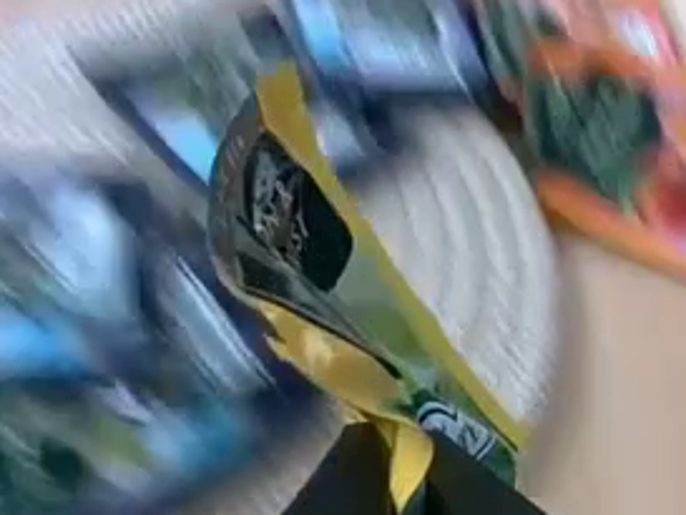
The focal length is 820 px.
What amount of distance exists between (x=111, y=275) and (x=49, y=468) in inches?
1.78

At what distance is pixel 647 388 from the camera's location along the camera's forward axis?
209mm

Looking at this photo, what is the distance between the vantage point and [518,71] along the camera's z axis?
0.259 meters

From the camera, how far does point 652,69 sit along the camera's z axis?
263 millimetres

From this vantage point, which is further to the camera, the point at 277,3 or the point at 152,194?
the point at 277,3

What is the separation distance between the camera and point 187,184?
0.699ft

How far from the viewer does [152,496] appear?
160 mm

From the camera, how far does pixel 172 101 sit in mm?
229

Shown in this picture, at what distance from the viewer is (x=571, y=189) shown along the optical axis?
24.0cm

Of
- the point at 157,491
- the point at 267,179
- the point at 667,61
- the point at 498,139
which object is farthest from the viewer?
the point at 667,61

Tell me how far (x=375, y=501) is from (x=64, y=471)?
98 millimetres

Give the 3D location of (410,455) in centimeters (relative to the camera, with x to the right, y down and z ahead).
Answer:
(0.8, 2.3, 9.4)

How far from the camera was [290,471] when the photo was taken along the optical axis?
17.4 cm

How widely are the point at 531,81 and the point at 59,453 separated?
0.177 m

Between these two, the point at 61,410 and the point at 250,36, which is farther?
the point at 250,36

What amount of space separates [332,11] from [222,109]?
0.056m

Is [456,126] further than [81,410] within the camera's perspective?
Yes

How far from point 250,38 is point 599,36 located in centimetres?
11.4

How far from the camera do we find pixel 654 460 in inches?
7.72

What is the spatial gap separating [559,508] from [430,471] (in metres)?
0.109

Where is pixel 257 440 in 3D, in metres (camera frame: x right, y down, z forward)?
(-0.018, 0.040, 0.172)

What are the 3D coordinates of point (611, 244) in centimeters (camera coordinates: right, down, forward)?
(7.7, -0.3, 23.5)

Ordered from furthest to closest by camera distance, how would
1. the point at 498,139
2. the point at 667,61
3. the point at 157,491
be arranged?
the point at 667,61, the point at 498,139, the point at 157,491
